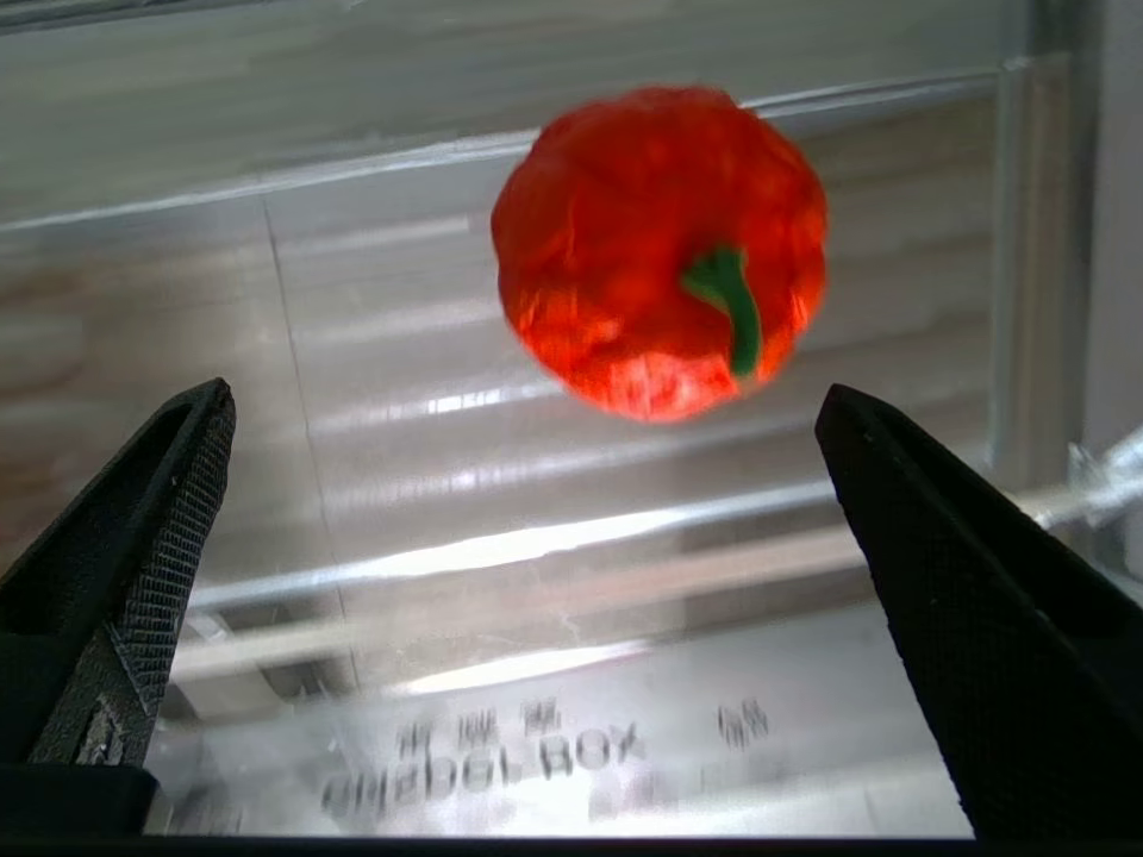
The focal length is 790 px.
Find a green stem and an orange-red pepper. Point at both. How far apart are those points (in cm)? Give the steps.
Green stem: pixel (714, 283), depth ≈ 16.5 cm
Orange-red pepper: pixel (661, 210), depth ≈ 16.7 cm
Offset across the image ≈ 1.9 cm
Depth offset = 16.7 - 16.5 = 0.2 cm
Distance = √(offset across the image² + depth offset²) = √(1.9² + 0.2²) = 1.9 cm
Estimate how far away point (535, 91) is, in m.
0.278
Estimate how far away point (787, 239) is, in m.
0.170
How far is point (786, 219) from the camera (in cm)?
17.0
